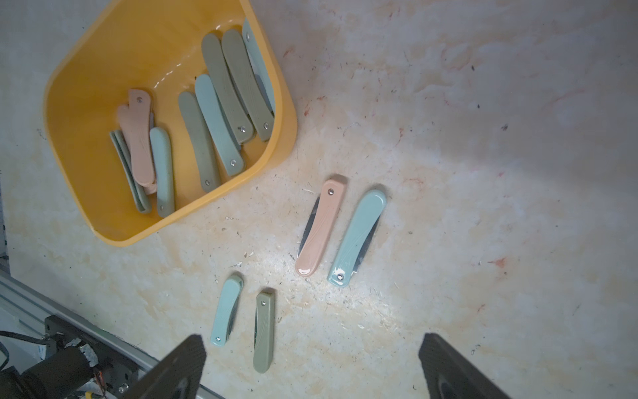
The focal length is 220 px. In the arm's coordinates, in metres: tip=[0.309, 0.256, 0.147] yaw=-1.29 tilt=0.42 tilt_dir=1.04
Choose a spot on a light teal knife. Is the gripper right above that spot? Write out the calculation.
Light teal knife: at (355, 243)
Spot straight below the gripper: (355, 246)
Offset right in the picture: about 0.000 m
Offset up in the picture: about 0.003 m
Picture right, in the arm's axes = (cos(yaw), sin(yaw)) = (cos(-1.29), sin(-1.29)) = (0.277, -0.961)
Picture up, in the arm's axes = (-sin(yaw), cos(yaw)) = (0.961, 0.277)
Move = offset right * picture right + offset up * picture up = 0.000 * (0.277, -0.961) + 0.003 * (0.961, 0.277) = (0.003, 0.001) m
Goal = tip + move = (0.309, 0.256) + (0.003, 0.001) = (0.312, 0.257) m
Length of the move = sqrt(0.003^2 + 0.001^2) = 0.003 m
Lined up (within 0.02 m)? 0.003 < 0.02, so yes
